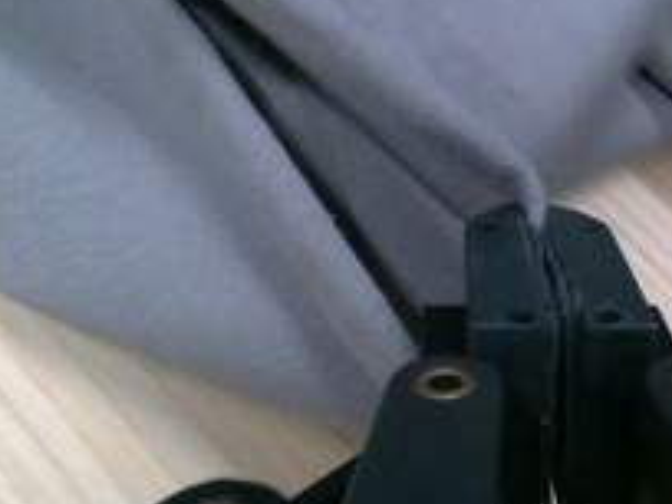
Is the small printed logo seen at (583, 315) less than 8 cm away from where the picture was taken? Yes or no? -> Not in the image.
